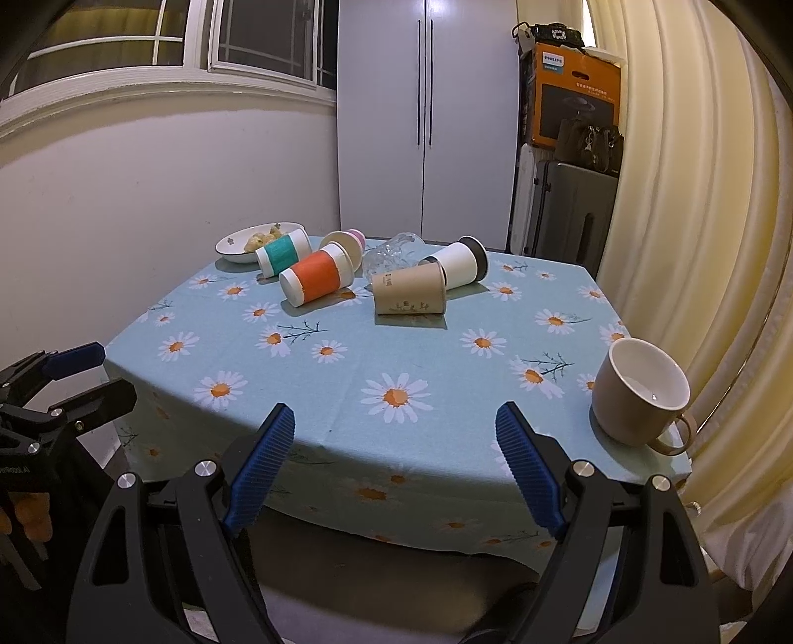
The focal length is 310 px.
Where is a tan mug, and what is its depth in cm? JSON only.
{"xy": [629, 414], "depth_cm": 19.0}
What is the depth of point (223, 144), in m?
0.767
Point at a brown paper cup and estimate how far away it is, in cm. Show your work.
Pixel: (409, 292)
Edge pixels: (373, 293), (445, 287)
Size in the image = √((445 - 373)² + (293 - 287)²) = 72 px
Physical size ≈ 8.7 cm
Distance = focal length · physical size / size in the image = 310 · 8.7 / 72 = 37.5 cm
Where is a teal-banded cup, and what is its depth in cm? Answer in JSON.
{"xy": [285, 251], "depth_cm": 47.6}
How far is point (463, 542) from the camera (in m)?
0.303
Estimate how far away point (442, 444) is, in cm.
23.8
